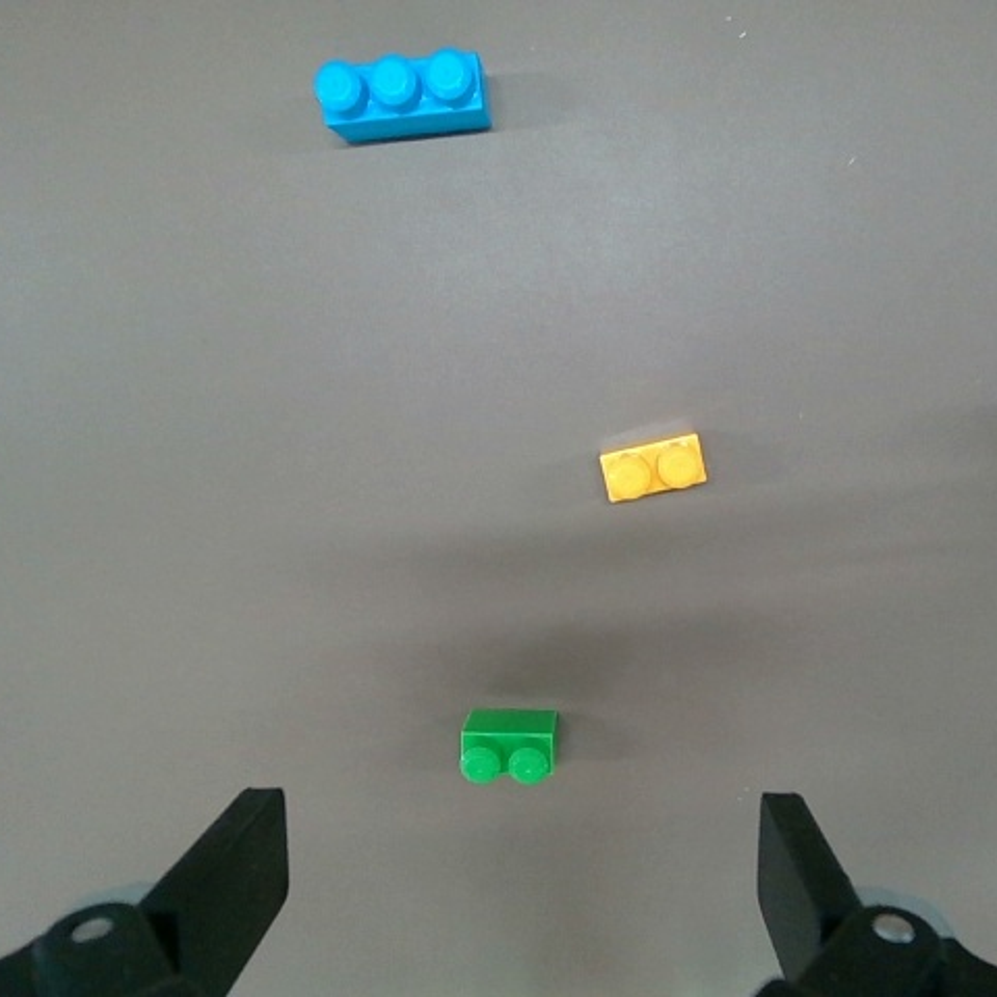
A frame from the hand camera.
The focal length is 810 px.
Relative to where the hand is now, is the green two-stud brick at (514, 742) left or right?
Left
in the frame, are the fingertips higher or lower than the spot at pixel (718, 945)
Higher
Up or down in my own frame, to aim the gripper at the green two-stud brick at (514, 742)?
Down
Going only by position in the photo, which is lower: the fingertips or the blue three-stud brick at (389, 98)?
The fingertips
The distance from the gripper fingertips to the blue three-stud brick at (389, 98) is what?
42.4cm
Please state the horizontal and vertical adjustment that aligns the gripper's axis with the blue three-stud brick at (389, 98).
Left: 9.7cm, up: 26.8cm
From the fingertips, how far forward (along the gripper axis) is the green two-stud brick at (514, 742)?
36.3cm
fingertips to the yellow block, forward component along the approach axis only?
33.2cm
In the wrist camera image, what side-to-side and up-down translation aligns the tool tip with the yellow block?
Right: 6.3cm, up: 5.8cm
